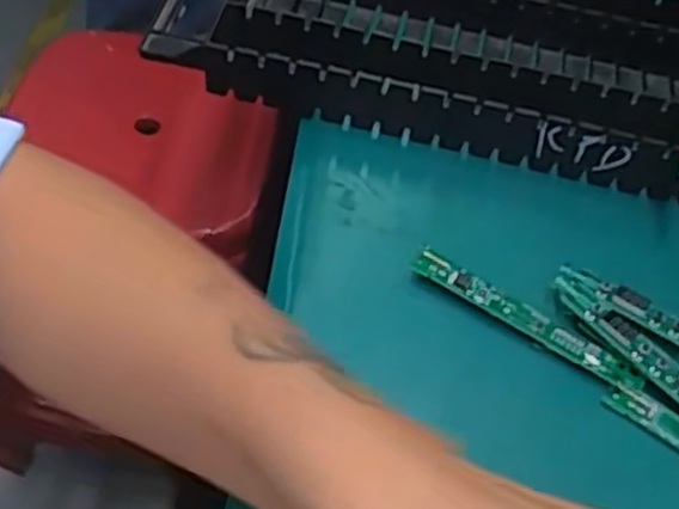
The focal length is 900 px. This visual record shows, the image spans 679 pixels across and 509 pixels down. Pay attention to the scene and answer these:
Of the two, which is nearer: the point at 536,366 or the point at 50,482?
the point at 536,366

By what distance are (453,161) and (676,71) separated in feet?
0.493

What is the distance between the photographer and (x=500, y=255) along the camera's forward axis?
41.6 cm

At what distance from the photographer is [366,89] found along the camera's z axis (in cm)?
45.0

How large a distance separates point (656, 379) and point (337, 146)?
190 mm

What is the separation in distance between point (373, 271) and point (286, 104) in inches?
4.46

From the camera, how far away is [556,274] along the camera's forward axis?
41.3cm

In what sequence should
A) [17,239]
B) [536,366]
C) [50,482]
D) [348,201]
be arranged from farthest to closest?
[50,482], [348,201], [536,366], [17,239]

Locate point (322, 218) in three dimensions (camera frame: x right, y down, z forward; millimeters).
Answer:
(-8, -17, 427)

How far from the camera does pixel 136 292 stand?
0.291 meters

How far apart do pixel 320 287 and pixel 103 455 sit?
0.739 m

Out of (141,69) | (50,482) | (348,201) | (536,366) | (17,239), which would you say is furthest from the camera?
(50,482)

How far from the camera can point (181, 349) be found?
0.267m

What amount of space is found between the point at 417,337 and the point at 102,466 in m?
0.802

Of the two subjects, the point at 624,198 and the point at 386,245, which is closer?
the point at 386,245

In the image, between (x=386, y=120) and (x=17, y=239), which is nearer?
(x=17, y=239)

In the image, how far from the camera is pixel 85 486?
3.593ft

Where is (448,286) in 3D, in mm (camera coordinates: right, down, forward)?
(48, 14, 400)

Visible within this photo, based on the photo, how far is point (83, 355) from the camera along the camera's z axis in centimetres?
30.3

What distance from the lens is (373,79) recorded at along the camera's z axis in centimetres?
44.7

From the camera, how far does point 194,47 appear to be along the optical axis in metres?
0.453

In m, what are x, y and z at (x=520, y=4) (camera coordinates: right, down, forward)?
(0.101, -0.140, 0.507)
